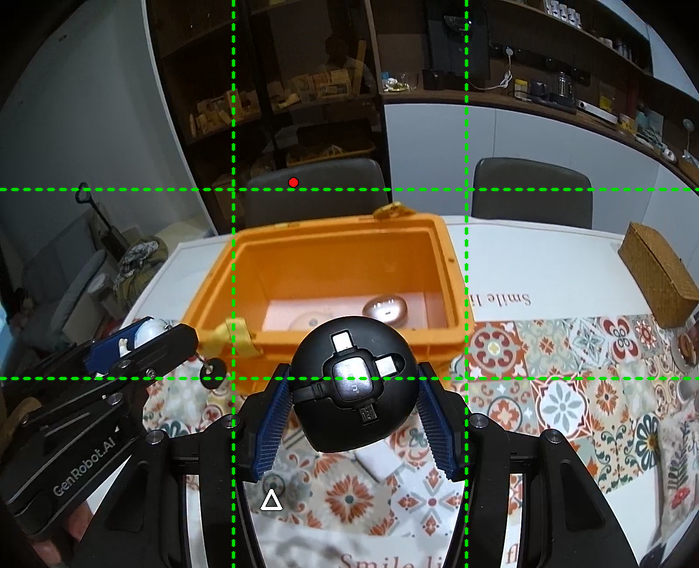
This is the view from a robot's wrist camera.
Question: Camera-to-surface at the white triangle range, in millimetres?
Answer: 245 mm

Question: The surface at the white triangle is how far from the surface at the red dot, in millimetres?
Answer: 665 mm

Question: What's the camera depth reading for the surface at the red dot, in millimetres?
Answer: 632 mm

